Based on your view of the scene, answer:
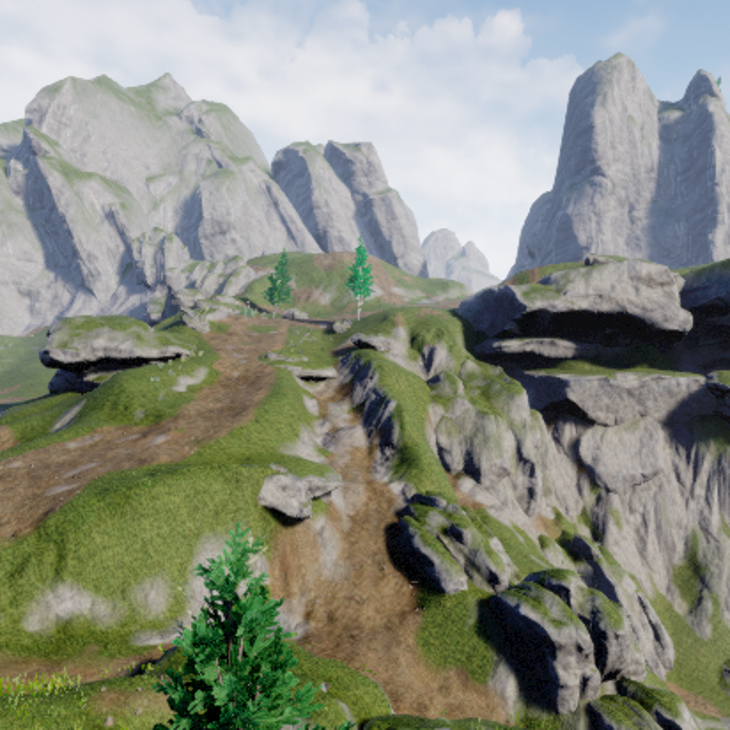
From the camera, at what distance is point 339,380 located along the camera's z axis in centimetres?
5977

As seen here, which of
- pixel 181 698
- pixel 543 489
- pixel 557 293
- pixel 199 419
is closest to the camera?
pixel 181 698

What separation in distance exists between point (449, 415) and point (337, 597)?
27.5m

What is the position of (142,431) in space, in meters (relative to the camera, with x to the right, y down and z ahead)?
(-16.28, 5.02, 43.11)

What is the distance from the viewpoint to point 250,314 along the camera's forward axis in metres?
76.3

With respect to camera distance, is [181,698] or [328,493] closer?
[181,698]

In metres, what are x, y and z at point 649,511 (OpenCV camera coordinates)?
(30.68, 15.80, 58.33)

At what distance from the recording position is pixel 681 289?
6756 centimetres

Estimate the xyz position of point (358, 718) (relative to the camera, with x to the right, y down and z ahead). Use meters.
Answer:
(-0.18, 13.00, 20.37)

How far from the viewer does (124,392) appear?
4784 cm

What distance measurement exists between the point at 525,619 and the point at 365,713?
1204cm

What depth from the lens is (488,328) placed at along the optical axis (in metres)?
68.7

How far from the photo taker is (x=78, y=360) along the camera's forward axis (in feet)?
185

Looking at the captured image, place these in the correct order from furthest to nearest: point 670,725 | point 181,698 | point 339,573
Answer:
point 339,573
point 670,725
point 181,698

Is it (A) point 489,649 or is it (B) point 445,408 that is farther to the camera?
(B) point 445,408

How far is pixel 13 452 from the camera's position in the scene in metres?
39.9

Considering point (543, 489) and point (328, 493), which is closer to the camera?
point (328, 493)

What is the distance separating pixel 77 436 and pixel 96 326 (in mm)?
20455

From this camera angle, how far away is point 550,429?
207 feet

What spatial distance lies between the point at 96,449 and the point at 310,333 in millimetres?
35855

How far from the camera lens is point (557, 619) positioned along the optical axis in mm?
28524

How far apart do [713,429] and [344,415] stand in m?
41.7

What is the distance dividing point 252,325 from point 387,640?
49.3m
